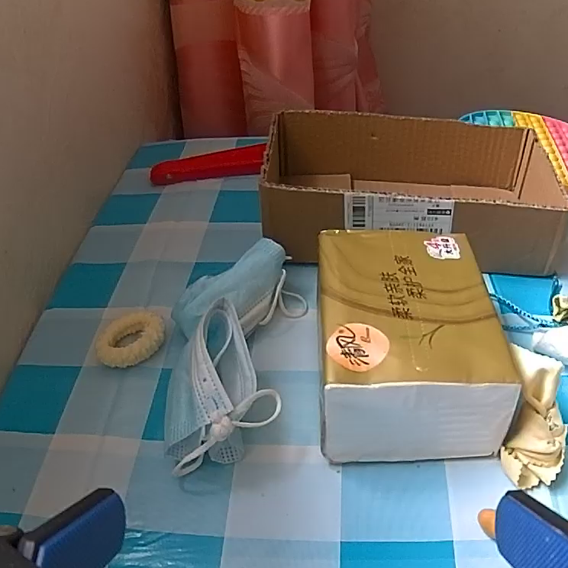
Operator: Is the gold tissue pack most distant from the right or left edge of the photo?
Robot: left
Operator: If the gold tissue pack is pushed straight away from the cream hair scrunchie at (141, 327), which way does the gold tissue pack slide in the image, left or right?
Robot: right
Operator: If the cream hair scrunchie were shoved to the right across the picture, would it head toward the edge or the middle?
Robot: the middle
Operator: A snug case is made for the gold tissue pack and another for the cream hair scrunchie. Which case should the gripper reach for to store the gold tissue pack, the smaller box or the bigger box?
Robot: the bigger box
